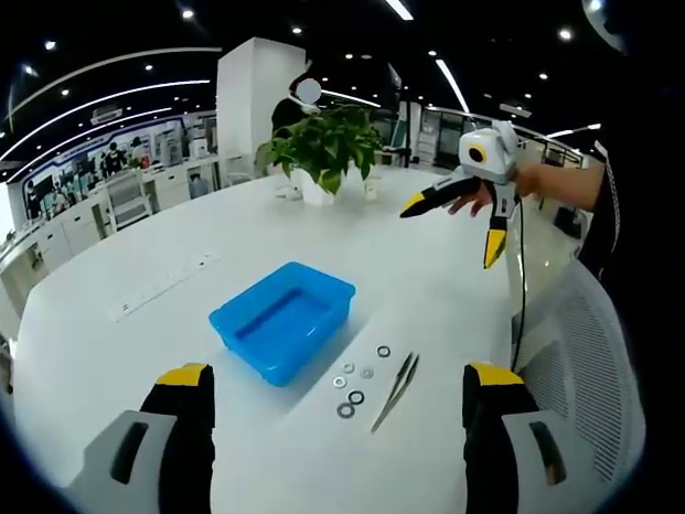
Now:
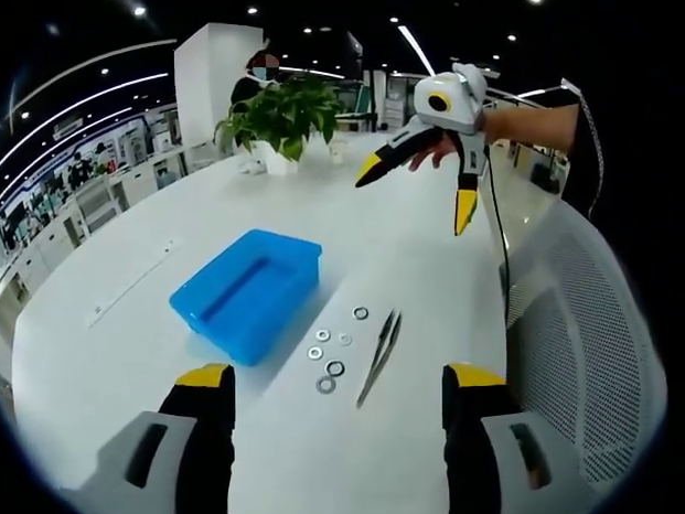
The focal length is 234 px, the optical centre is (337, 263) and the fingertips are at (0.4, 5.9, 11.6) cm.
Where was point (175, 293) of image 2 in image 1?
[216, 311]
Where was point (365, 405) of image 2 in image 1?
[379, 431]
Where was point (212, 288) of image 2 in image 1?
[249, 310]
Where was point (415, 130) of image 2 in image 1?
[457, 178]
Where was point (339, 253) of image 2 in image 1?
[368, 289]
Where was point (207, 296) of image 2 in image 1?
[244, 317]
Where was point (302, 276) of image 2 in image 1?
[334, 313]
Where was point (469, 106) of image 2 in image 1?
[502, 158]
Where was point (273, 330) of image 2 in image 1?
[302, 357]
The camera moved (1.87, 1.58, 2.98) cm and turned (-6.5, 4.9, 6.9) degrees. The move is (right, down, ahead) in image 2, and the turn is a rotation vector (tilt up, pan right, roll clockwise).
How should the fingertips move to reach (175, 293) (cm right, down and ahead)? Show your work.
Same point in image 1: (216, 311)
Lens distortion: too large to triangulate
Depth by eye ≈ 22.2 cm
Right of the camera ≈ -18.8 cm
Down from the camera ≈ 3.5 cm
From the fingertips = (right, down, depth) − fingertips = (-18.8, 3.5, 22.2) − (0.4, 5.9, 11.6) = (-19.2, -2.4, 10.6) cm
If I closed now, would that point be between the fingertips? no
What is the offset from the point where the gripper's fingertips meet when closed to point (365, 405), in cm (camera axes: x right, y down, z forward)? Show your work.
Same point in image 1: (379, 431)
Lens distortion: too large to triangulate
Depth by eye ≈ 18.2 cm
Right of the camera ≈ 2.5 cm
Down from the camera ≈ 12.8 cm
From the fingertips = (right, down, depth) − fingertips = (2.5, 12.8, 18.2) − (0.4, 5.9, 11.6) = (2.1, 6.9, 6.6) cm
If I closed now, would that point be between the fingertips? no
